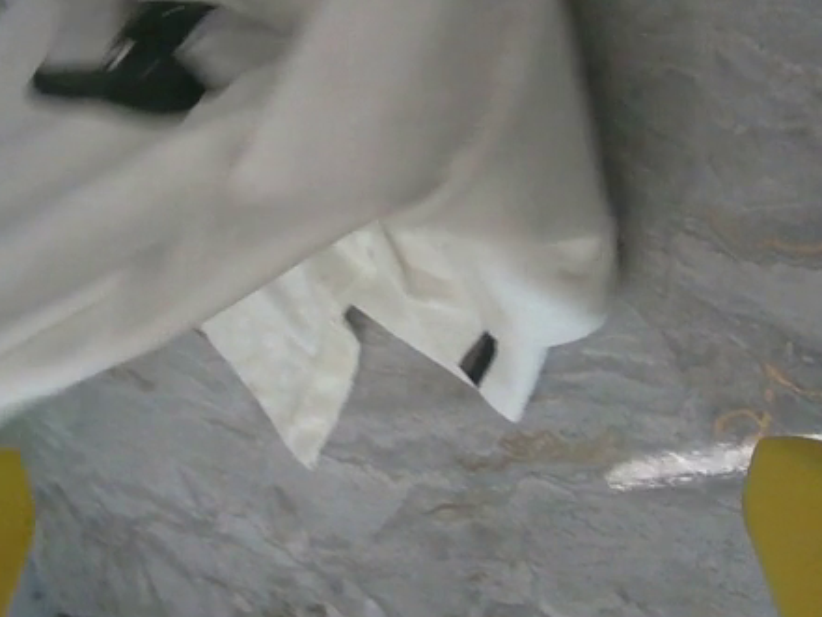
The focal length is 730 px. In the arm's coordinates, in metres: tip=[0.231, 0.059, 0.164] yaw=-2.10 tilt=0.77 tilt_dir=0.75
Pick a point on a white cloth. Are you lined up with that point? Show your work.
White cloth: pixel (19, 243)
Spot straight below the gripper: (759, 228)
Offset right in the image ~ -0.171 m
Offset up in the image ~ -0.006 m
Image right, in the arm's axes = (cos(yaw), sin(yaw)) = (cos(-2.10), sin(-2.10)) = (-0.505, -0.863)
Image up, in the arm's axes = (-sin(yaw), cos(yaw)) = (0.863, -0.505)
Move = offset right * image right + offset up * image up = -0.171 * (-0.505, -0.863) + (-0.006) * (0.863, -0.505) = (0.081, 0.151) m
Target = tip + move = (0.231, 0.059) + (0.081, 0.151) = (0.312, 0.210) m
Distance to move = sqrt(0.081**2 + 0.151**2) = 0.171 m
Lined up (within 0.02 m)? 0.171 >= 0.02, so no
